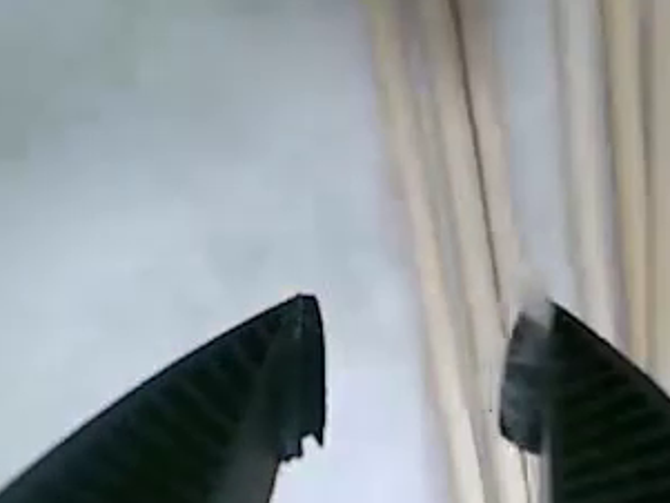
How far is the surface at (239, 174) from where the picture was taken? 7.0 inches
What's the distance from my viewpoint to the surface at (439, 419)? 7.5 inches
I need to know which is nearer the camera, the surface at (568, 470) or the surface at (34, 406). The surface at (568, 470)
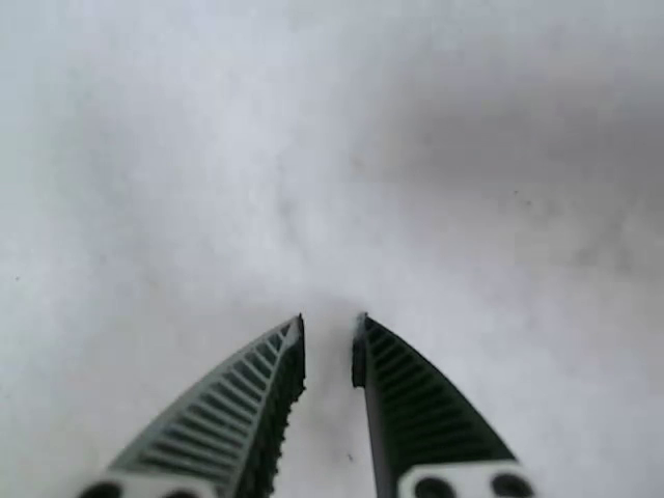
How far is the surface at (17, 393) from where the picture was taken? 7.4 inches
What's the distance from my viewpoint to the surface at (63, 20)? 6.9 inches
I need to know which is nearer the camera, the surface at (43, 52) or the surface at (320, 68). The surface at (320, 68)
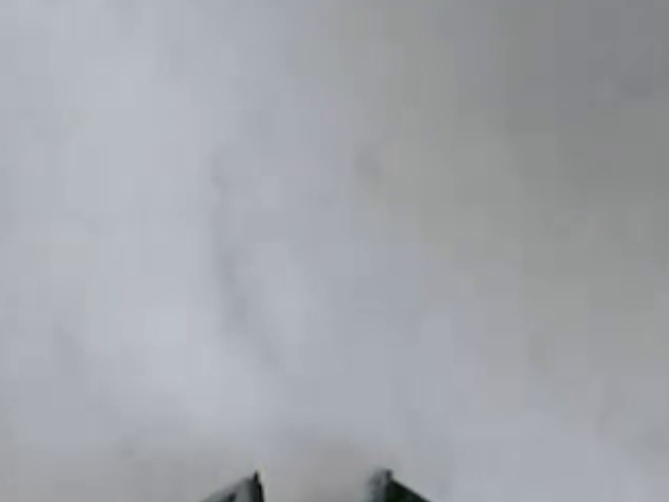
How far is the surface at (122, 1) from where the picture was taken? 5.7 inches
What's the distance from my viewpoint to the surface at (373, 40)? 5.3 inches
